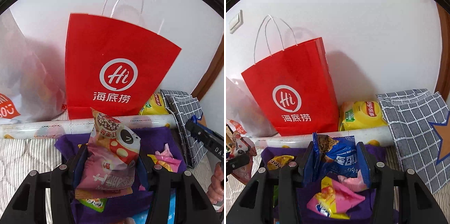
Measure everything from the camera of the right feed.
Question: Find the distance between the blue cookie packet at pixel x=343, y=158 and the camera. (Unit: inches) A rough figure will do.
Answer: about 4 in

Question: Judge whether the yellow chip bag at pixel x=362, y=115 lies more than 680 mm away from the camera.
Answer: no

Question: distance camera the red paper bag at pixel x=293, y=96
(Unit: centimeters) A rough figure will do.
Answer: about 24 cm

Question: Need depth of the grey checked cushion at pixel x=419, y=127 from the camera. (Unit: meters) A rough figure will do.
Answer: about 0.23 m

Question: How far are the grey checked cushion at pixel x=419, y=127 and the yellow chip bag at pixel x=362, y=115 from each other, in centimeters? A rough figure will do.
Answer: about 18 cm

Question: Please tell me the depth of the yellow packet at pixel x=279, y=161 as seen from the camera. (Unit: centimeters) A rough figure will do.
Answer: about 23 cm

